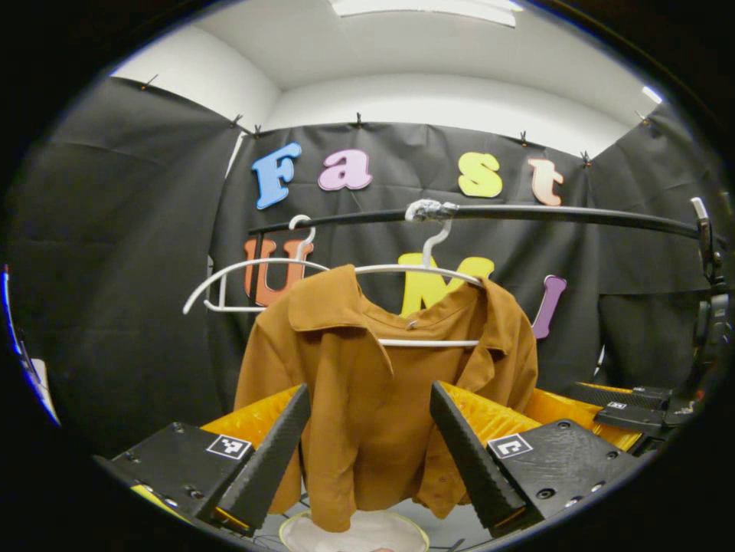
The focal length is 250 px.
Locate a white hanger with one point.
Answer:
(421, 269)

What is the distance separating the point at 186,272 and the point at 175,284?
0.072 meters

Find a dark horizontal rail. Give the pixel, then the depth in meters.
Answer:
(573, 215), 0.162 meters

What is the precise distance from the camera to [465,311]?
26.1 centimetres

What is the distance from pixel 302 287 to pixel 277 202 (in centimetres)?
78.6

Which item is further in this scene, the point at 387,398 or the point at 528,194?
the point at 528,194

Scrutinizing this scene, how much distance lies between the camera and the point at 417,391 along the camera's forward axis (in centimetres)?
24.9

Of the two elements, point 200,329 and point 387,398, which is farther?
point 200,329

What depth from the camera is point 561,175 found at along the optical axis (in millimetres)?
632

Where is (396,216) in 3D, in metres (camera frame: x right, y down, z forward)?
(0.035, -0.082, 0.284)

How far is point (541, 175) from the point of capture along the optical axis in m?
0.657

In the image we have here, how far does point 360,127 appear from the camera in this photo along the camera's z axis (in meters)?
0.879

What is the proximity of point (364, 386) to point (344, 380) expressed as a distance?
0.024 meters

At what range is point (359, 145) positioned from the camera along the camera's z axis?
86.0 centimetres

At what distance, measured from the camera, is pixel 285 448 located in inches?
3.22

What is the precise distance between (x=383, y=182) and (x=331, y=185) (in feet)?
0.641

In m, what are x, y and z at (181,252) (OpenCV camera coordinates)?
(-0.703, -0.102, 0.715)

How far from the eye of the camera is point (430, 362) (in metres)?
0.253

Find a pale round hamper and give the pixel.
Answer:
[359, 533]

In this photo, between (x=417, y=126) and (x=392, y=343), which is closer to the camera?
(x=392, y=343)
